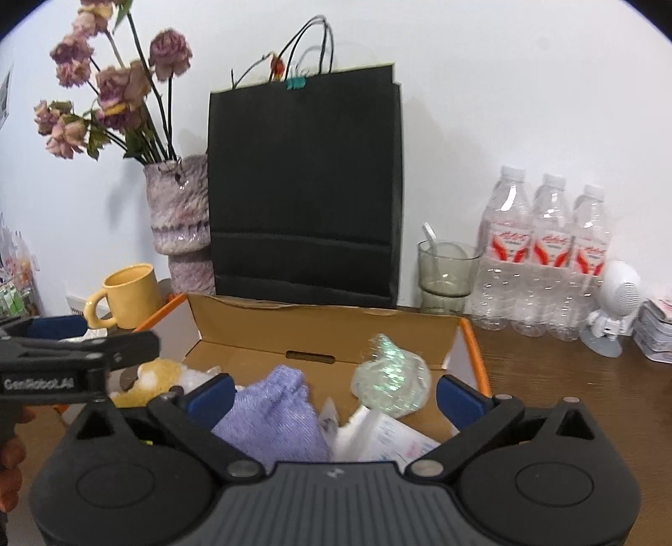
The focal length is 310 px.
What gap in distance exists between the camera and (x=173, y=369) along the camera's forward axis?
0.25 meters

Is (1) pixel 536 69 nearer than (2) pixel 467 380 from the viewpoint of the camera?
No

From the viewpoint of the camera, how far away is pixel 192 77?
41.4cm

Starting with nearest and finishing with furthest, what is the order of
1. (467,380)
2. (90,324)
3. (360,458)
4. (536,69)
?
1. (360,458)
2. (467,380)
3. (536,69)
4. (90,324)

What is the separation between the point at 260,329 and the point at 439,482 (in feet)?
1.07

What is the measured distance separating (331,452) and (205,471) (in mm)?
167

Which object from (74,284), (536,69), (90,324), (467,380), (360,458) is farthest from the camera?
(74,284)

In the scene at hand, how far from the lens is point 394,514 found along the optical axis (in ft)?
0.14

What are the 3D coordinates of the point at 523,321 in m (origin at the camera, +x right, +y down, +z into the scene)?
(0.274, 0.028, 0.402)

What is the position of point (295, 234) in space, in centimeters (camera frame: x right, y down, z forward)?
(-5.2, -8.2, 37.5)

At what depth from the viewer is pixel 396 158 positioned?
303 mm

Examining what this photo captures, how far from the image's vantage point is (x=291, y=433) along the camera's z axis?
0.21 meters

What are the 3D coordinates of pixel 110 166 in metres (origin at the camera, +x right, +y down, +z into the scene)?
(-0.560, -0.336, 0.566)

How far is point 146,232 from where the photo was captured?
2.002 ft

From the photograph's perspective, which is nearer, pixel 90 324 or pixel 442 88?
pixel 442 88

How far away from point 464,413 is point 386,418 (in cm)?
10.3

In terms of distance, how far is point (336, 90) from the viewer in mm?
285

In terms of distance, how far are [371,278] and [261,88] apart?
0.28 metres

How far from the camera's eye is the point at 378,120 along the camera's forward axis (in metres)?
0.28

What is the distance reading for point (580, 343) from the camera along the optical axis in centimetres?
36.5

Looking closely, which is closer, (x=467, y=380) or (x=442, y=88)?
(x=467, y=380)

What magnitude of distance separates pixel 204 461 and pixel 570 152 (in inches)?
19.57

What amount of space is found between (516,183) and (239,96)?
1.215 ft
